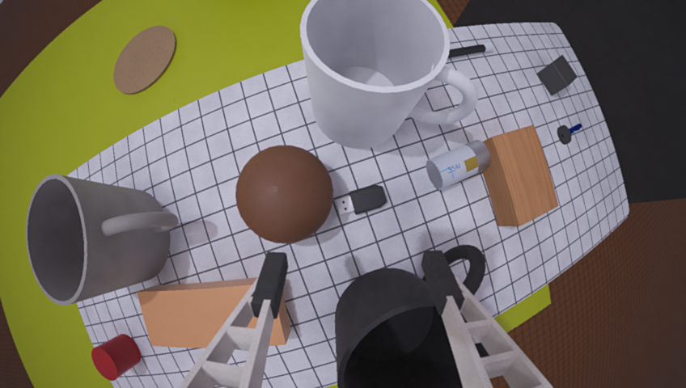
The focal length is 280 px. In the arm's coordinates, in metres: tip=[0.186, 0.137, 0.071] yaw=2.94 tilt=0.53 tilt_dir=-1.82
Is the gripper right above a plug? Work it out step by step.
Plug: pixel (362, 200)
Where the gripper would land: (344, 240)
Offset right in the image ≈ 0.014 m
Offset up in the image ≈ 0.031 m
Image right, in the arm's axes = (cos(yaw), sin(yaw)) = (cos(2.94), sin(2.94)) = (-0.980, 0.200)
Image up, in the arm's axes = (-sin(yaw), cos(yaw)) = (-0.200, -0.980)
Move = offset right * image right + offset up * image up = 0.014 * (-0.980, 0.200) + 0.031 * (-0.200, -0.980) = (-0.020, -0.028) m
Goal = tip + move = (0.186, 0.137) + (-0.020, -0.028) = (0.166, 0.109) m
Distance to move = sqrt((-0.020)^2 + (-0.028)^2) = 0.034 m
Lined up (within 0.02 m)? 0.034 >= 0.02, so no
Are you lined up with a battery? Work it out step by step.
Battery: pixel (458, 164)
Where the gripper would land: (344, 240)
Offset right in the image ≈ 0.087 m
Offset up in the image ≈ 0.058 m
Image right, in the arm's axes = (cos(yaw), sin(yaw)) = (cos(2.94), sin(2.94)) = (-0.980, 0.200)
Image up, in the arm's axes = (-sin(yaw), cos(yaw)) = (-0.200, -0.980)
Move = offset right * image right + offset up * image up = 0.087 * (-0.980, 0.200) + 0.058 * (-0.200, -0.980) = (-0.097, -0.039) m
Goal = tip + move = (0.186, 0.137) + (-0.097, -0.039) = (0.089, 0.098) m
Distance to move = sqrt((-0.097)^2 + (-0.039)^2) = 0.105 m
Lined up (within 0.02 m)? 0.105 >= 0.02, so no
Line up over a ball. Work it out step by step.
Ball: pixel (284, 194)
Where the gripper would land: (344, 240)
Offset right in the image ≈ -0.036 m
Offset up in the image ≈ 0.031 m
Image right, in the arm's axes = (cos(yaw), sin(yaw)) = (cos(2.94), sin(2.94)) = (-0.980, 0.200)
Image up, in the arm's axes = (-sin(yaw), cos(yaw)) = (-0.200, -0.980)
Move = offset right * image right + offset up * image up = -0.036 * (-0.980, 0.200) + 0.031 * (-0.200, -0.980) = (0.029, -0.038) m
Goal = tip + move = (0.186, 0.137) + (0.029, -0.038) = (0.215, 0.099) m
Distance to move = sqrt(0.029^2 + (-0.038)^2) = 0.048 m
Lined up to begin with (within 0.02 m)? 0.048 >= 0.02, so no
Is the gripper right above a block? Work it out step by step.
Block: pixel (199, 313)
Where the gripper would land: (344, 240)
Offset right in the image ≈ -0.112 m
Offset up in the image ≈ -0.057 m
Image right, in the arm's axes = (cos(yaw), sin(yaw)) = (cos(2.94), sin(2.94)) = (-0.980, 0.200)
Image up, in the arm's axes = (-sin(yaw), cos(yaw)) = (-0.200, -0.980)
Move = offset right * image right + offset up * image up = -0.112 * (-0.980, 0.200) + (-0.057) * (-0.200, -0.980) = (0.121, 0.033) m
Goal = tip + move = (0.186, 0.137) + (0.121, 0.033) = (0.307, 0.170) m
Distance to move = sqrt(0.121^2 + 0.033^2) = 0.125 m
Lined up (within 0.02 m)? 0.125 >= 0.02, so no
